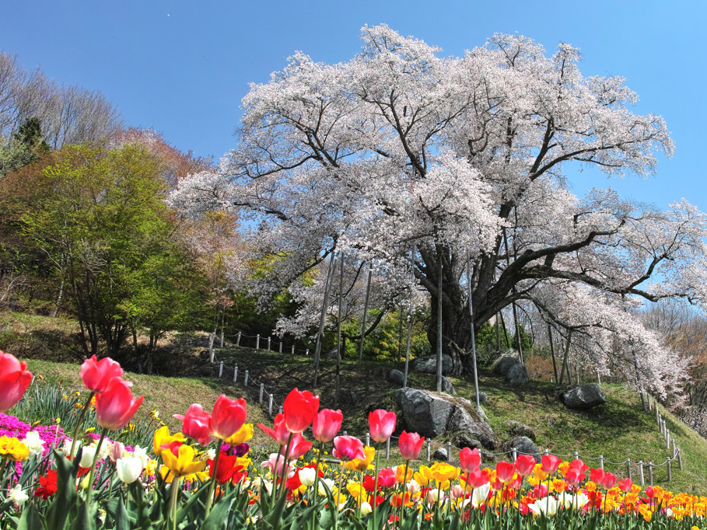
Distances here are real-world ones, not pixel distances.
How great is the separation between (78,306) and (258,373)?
20.3 ft

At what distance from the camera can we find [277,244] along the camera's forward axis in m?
17.3

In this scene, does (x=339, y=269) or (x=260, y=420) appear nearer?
(x=260, y=420)

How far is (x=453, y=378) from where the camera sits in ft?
52.2

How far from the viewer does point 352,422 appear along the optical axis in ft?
44.3

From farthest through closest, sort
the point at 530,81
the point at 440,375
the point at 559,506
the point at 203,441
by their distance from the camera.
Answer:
the point at 530,81, the point at 440,375, the point at 559,506, the point at 203,441

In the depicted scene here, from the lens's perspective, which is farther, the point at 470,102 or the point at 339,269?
the point at 339,269

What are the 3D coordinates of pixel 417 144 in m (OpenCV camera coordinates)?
(2.10, -3.94, 16.63)

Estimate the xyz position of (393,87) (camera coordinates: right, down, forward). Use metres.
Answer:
(1.14, -5.00, 14.27)

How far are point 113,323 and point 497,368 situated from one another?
13285 mm

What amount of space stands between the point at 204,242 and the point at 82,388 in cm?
939

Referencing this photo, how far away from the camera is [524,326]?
2502cm

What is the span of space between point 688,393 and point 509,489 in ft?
78.6

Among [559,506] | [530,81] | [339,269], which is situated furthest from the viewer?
[339,269]

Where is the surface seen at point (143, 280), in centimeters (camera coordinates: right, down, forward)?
(-680, 52, 1654)

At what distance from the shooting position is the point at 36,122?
1074 inches

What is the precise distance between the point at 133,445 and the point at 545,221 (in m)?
16.4

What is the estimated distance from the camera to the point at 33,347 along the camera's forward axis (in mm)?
15765

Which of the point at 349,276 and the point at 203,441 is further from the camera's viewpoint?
the point at 349,276

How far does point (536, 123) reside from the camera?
1647cm

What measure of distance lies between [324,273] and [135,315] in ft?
22.9

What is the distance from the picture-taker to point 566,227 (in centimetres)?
1629

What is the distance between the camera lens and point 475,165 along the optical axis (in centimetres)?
1729
